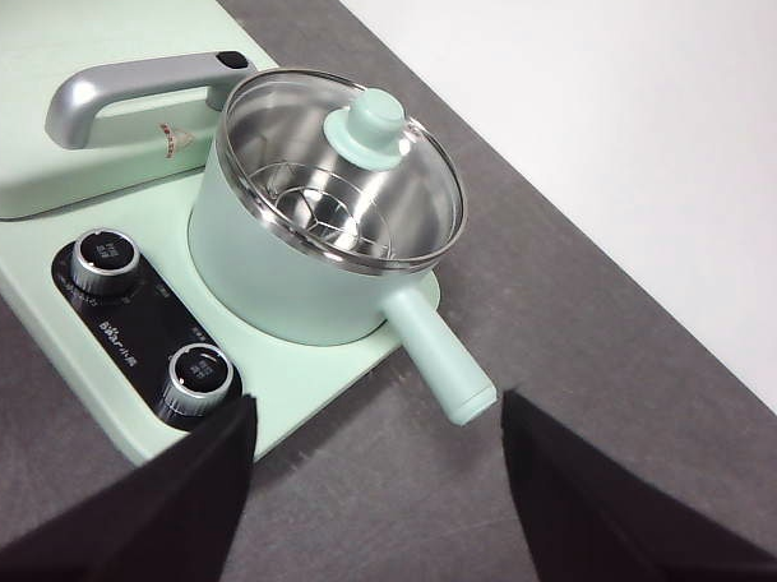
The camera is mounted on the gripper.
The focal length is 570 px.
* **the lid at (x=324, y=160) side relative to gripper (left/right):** left
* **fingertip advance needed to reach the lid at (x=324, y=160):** 11 in
